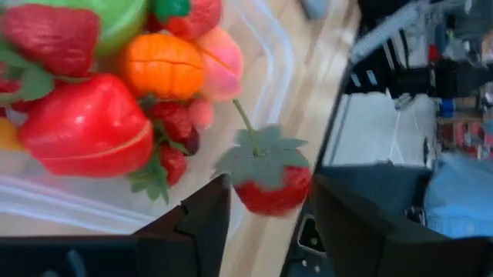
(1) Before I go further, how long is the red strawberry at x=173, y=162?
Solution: Roughly 1.0 inches.
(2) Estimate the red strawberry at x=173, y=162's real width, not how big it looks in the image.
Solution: Roughly 0.6 inches.
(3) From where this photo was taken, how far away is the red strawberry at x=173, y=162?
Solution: Roughly 6.6 inches.
